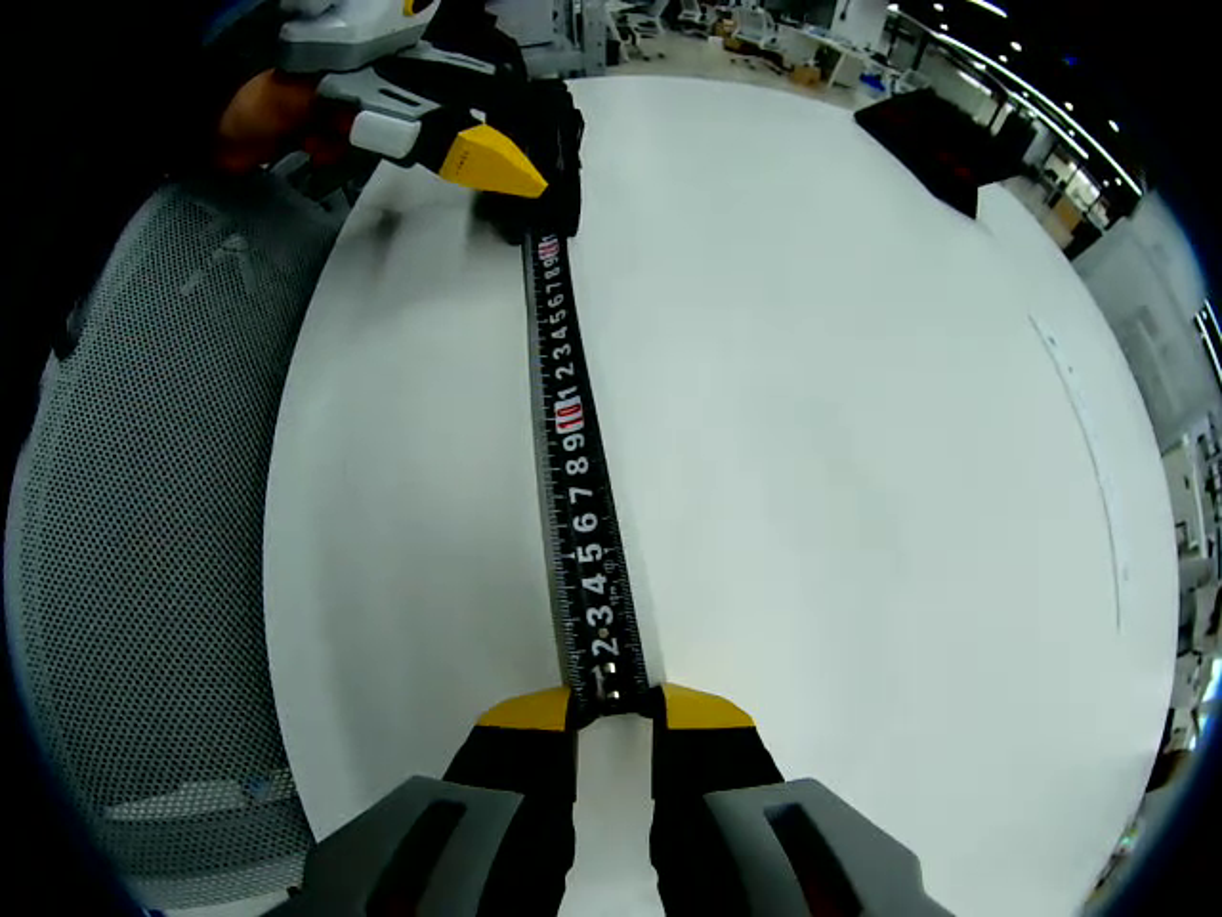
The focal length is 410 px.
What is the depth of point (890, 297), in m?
0.175
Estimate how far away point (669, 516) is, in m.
0.140
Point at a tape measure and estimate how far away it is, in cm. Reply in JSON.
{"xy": [592, 591], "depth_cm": 11.5}
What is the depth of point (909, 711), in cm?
11.6
